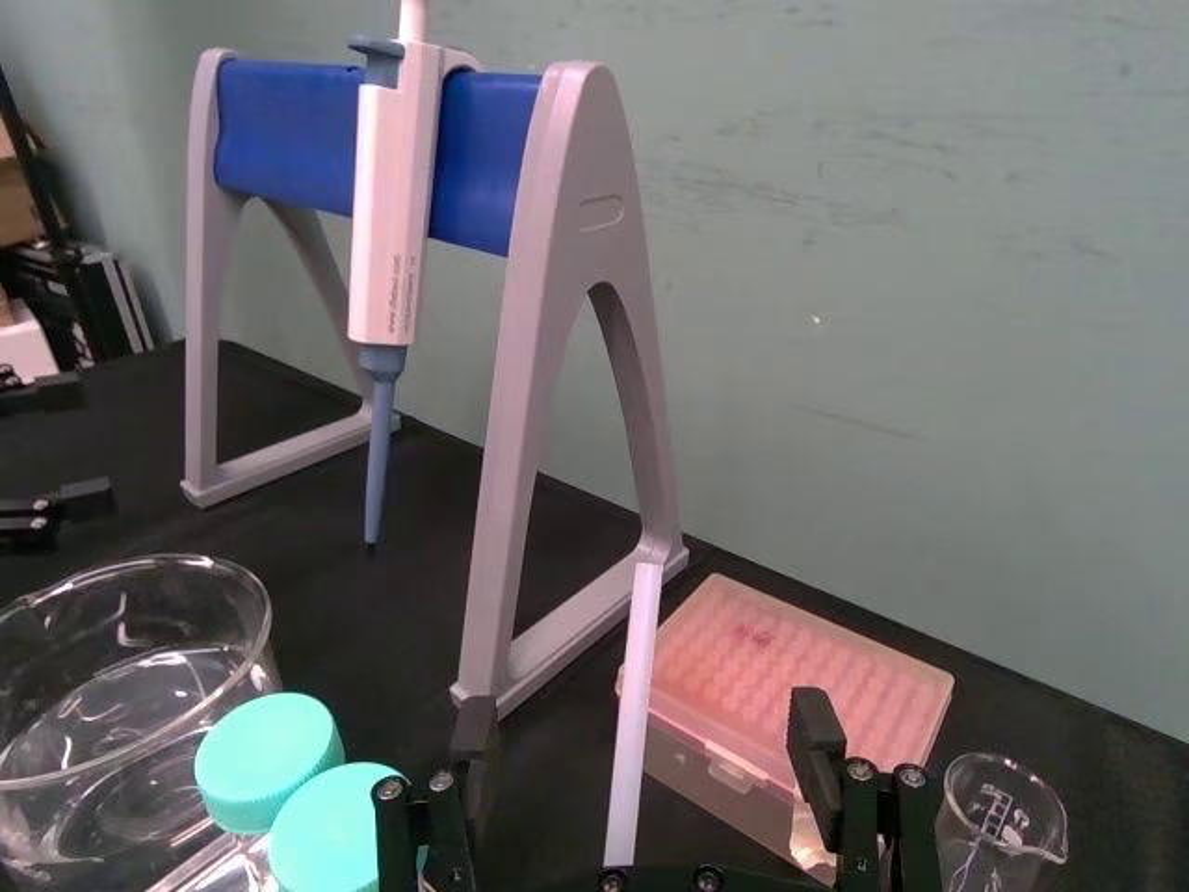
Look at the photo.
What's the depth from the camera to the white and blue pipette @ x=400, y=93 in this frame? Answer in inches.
11.1

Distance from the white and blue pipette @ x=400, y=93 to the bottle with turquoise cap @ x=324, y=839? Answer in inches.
10.1

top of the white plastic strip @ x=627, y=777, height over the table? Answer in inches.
6.7

